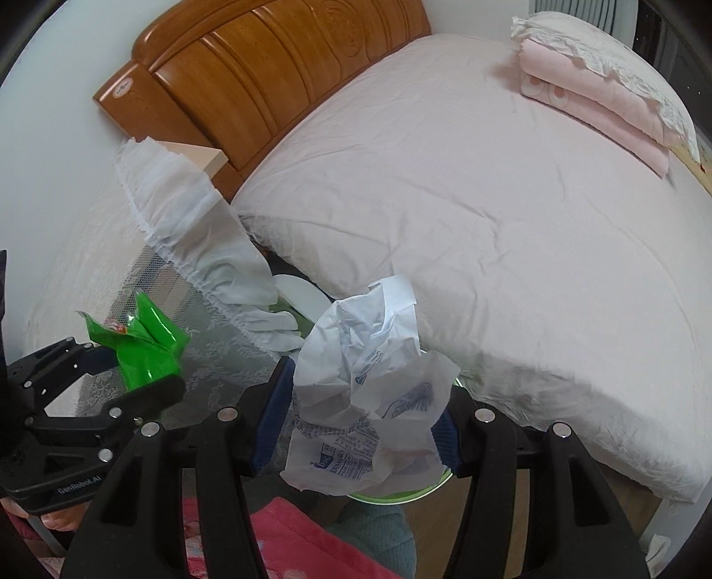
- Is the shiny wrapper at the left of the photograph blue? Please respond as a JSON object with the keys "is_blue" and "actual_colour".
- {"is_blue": false, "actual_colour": "green"}
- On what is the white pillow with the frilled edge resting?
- The white frilled pillow is resting on top of folded pink bedding.
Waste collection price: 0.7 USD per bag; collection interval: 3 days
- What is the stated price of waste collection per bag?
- The stated price of waste collection is 0.7 USD per bag.
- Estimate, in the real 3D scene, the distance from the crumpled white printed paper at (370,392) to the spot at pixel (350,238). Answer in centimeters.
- Estimated: 47.5 cm.
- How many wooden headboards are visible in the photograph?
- One headboard
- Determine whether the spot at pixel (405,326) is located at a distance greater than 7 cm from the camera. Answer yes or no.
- yes
